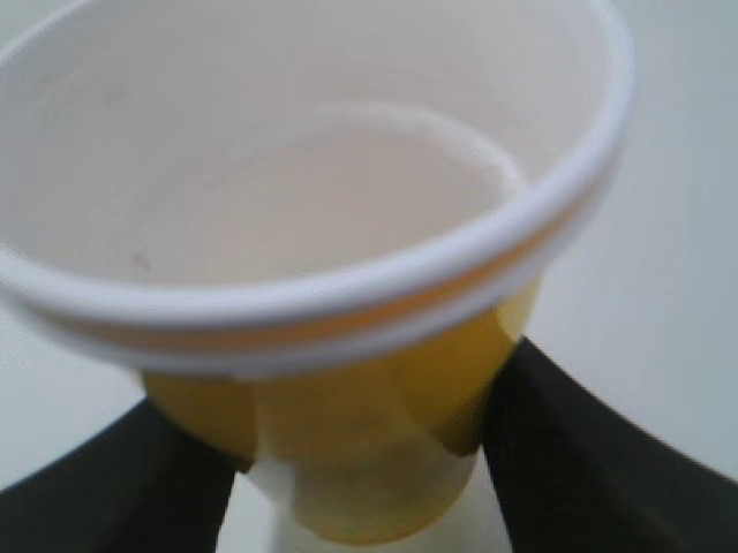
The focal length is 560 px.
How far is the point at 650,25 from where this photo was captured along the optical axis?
0.276m

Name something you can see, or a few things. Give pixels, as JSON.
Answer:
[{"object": "paper cup", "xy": [346, 289]}]

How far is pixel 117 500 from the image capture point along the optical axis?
2.49 inches

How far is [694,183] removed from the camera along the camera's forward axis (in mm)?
207

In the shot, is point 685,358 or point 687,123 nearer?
point 685,358

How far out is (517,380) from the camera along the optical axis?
97 millimetres

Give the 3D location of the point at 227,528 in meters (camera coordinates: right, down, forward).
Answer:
(-0.037, 0.070, 0.146)

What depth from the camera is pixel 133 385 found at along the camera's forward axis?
0.177 meters

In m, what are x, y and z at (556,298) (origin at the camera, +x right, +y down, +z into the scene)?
(0.059, 0.014, 0.181)

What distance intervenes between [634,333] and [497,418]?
8.4 centimetres

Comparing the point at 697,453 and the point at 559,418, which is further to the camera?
the point at 697,453

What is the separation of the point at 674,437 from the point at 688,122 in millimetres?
136

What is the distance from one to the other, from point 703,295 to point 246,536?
0.493 feet

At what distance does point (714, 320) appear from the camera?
0.559 ft

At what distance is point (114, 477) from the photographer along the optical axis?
6.8 cm

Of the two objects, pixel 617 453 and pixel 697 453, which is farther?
pixel 697 453

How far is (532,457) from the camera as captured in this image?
9.2 cm
